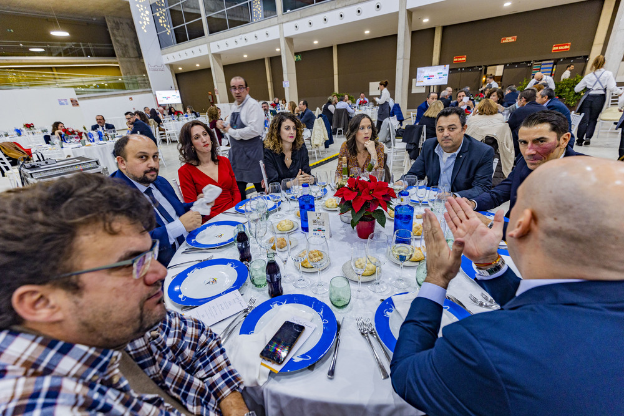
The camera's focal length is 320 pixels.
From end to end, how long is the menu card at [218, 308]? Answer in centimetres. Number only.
21.1
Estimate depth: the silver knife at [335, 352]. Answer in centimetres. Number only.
91.9
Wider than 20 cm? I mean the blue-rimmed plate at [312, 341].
yes
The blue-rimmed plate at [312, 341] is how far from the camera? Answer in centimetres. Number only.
94.8
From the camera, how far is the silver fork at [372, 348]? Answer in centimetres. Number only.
92.6
